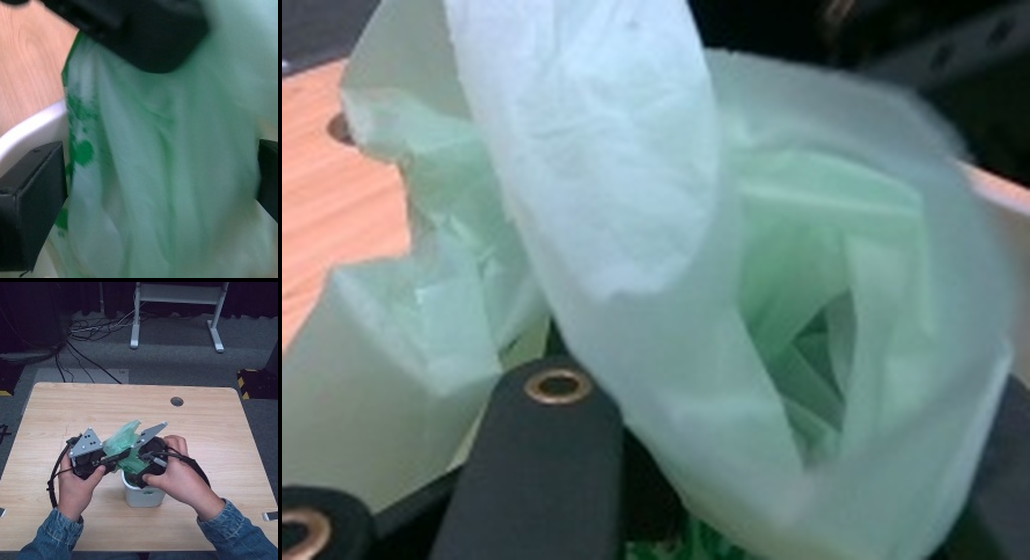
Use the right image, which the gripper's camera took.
Farther one, the surface at (x=320, y=9) or the surface at (x=548, y=459)? The surface at (x=320, y=9) sits farther back.
In three-dimensional space, how far apart are the surface at (x=529, y=401) and the surface at (x=320, y=9)? Around 226 cm, point to point.
Give the depth of the surface at (x=951, y=1) relative to the camera. 15 cm, roughly.
Give me the range from the camera to the surface at (x=583, y=532). It's about 6 cm away.
Work out how far the surface at (x=529, y=401) is from the camera's viewpoint. Looks like 8 cm.
